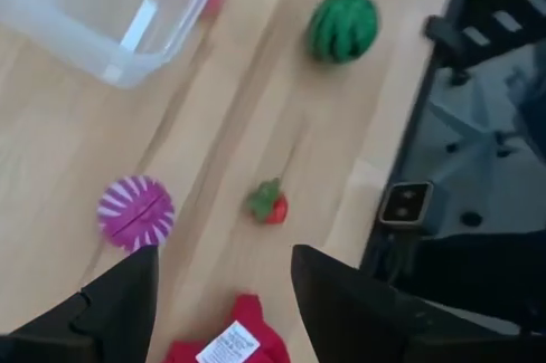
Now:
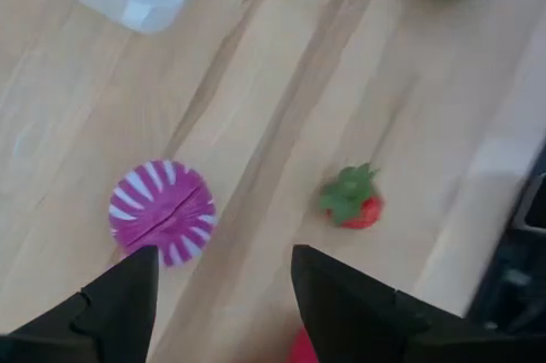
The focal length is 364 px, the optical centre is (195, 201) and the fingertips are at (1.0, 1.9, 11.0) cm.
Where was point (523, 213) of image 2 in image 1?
[382, 212]
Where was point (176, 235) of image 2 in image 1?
[149, 224]
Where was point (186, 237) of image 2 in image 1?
[155, 226]
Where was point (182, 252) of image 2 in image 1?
[152, 238]
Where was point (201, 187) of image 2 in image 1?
[165, 193]
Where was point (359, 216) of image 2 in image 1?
[273, 214]
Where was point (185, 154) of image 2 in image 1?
[151, 171]
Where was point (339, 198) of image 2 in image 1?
[260, 202]
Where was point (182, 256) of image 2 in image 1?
[152, 240]
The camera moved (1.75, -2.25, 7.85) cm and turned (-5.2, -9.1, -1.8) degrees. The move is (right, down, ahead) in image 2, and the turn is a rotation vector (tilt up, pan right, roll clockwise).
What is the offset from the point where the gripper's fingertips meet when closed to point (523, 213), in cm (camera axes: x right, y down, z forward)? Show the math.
Match in image 1: (382, 212)
Lens distortion: small
With the camera's turn undone = (382, 212) rotated by (5.2, 9.1, 1.8) degrees = (463, 186)
Parallax in x = 463 - 523 = -60 px
Pixels from centre = 463 - 195 = 268 px
Depth = (focal length * move right - pixels from centre * move ahead) / parallax = (364 * 1.75 - 268 * 7.85) / (-60) = (637 - 2103.8) / (-60) = -1466.8 / (-60) = 24.4 cm
Right of the camera: about 22.3 cm
Down from the camera: about 0.9 cm
From the fingertips = (right, down, depth) - fingertips = (22.3, 0.9, 24.4) - (1.0, 1.9, 11.0) = (21.3, -1.0, 13.4) cm
If I closed now, would that point be between the fingertips? no
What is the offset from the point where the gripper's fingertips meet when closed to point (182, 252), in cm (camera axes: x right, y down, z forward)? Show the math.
Match in image 1: (152, 238)
Lens distortion: small
With the camera's turn undone = (152, 238) rotated by (5.2, 9.1, 1.8) degrees = (210, 204)
Parallax in y = 204 - 252 = -48 px
Pixels from centre = 204 - 201 = 3 px
Depth = (focal length * move down - pixels from centre * move ahead) / parallax = (364 * (-2.25) - 3 * 7.85) / (-48) = (-819 - 23.55) / (-48) = -842.55 / (-48) = 17.6 cm
Right of the camera = (x - centre x) * depth / focal length = (182 - 195) * 17.6 / 364 = -0.6 cm
Down from the camera = (y - centre y) * depth / focal length = (252 - 201) * 17.6 / 364 = 2.5 cm
From the fingertips = (right, down, depth) - fingertips = (-0.6, 2.5, 17.6) - (1.0, 1.9, 11.0) = (-1.6, 0.6, 6.6) cm
If I closed now, would that point be between the fingertips? no
